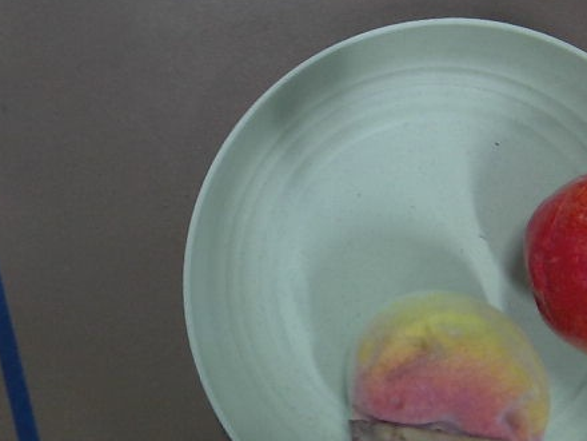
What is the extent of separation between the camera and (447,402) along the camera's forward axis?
22.1 centimetres

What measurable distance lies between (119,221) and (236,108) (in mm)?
77

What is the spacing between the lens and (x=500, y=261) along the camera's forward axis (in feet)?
0.945

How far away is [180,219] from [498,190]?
147mm

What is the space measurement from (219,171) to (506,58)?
0.441 feet

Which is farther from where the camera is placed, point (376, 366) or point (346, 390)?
point (346, 390)

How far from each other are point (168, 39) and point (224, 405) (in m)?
0.168

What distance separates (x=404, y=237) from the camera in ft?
0.941

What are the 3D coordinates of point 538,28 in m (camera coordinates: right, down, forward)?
(0.113, -0.089, 0.289)

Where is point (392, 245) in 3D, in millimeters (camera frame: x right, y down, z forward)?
(45, 11, 287)

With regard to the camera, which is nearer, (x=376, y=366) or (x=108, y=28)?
(x=376, y=366)

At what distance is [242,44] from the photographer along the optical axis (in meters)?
0.285

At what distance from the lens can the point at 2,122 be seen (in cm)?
28.2

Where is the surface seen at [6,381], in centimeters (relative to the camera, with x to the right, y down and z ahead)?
(-13.6, 7.6, 28.8)

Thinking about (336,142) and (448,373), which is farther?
(336,142)

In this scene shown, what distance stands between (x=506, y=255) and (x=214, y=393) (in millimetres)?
145

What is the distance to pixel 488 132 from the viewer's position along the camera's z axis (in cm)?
28.5

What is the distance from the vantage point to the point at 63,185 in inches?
11.22

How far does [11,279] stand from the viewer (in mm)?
286

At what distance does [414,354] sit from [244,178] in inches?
4.04

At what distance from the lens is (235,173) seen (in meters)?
0.266
